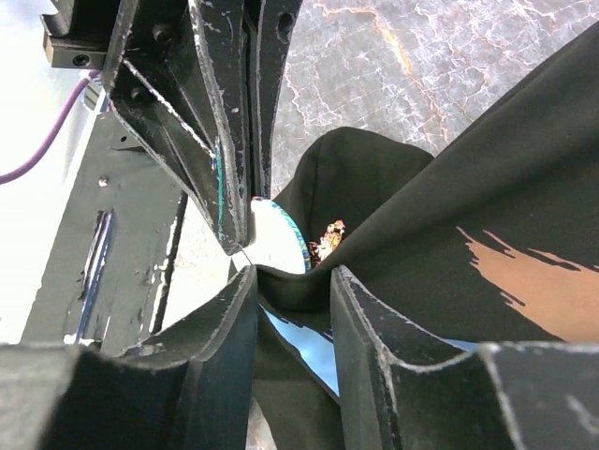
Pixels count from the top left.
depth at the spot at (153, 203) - 313 mm
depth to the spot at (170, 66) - 151 mm
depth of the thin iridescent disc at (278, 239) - 143 mm
